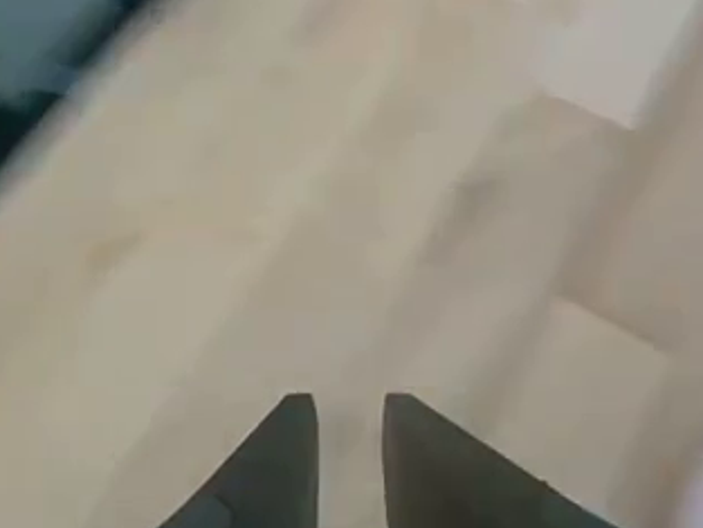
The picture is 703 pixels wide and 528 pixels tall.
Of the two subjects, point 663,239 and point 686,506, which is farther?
point 663,239

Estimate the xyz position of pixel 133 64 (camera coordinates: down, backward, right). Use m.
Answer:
(-0.081, -0.290, -0.088)

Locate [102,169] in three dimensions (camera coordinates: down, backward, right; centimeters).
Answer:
(-3.6, -26.9, -9.4)

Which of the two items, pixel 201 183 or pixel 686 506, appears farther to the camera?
pixel 201 183

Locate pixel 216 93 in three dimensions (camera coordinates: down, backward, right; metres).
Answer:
(-0.067, -0.287, -0.054)

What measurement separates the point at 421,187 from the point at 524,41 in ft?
0.274

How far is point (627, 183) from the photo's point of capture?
285 millimetres

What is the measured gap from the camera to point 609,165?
28.8cm

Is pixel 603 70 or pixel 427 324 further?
pixel 603 70

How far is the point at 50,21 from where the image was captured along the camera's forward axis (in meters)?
0.295

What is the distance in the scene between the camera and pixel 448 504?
0.076 metres

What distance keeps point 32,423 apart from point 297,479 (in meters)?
0.185

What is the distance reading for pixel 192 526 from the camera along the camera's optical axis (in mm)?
63

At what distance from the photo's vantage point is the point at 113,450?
0.228 metres

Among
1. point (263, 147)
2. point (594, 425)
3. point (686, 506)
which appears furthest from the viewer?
point (263, 147)

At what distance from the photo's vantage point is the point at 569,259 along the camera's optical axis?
0.885 ft

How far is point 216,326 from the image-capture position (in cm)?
24.8

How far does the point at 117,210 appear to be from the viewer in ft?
0.859

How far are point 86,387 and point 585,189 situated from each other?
0.638ft

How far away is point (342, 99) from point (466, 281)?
0.289ft

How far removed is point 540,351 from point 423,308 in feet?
0.139

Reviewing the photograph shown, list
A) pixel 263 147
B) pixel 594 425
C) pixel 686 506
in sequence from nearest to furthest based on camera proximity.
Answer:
pixel 686 506
pixel 594 425
pixel 263 147

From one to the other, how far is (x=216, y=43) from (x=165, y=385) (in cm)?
14.4
